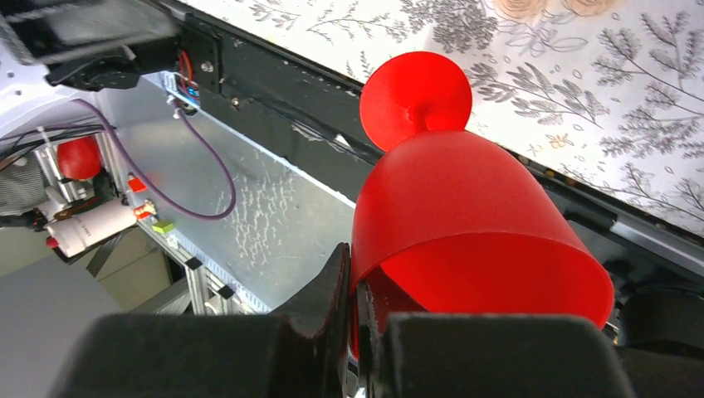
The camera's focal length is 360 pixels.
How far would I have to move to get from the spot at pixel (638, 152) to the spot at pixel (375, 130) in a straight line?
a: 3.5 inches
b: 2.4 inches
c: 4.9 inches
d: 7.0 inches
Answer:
d: 7.0 inches
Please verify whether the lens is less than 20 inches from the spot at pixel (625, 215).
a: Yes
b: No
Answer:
a: Yes
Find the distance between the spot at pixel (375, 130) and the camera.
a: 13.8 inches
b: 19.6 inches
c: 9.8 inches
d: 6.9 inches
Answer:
c: 9.8 inches
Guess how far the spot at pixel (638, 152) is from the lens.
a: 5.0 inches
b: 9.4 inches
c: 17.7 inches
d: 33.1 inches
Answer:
b: 9.4 inches
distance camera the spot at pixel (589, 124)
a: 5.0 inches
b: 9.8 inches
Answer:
b: 9.8 inches
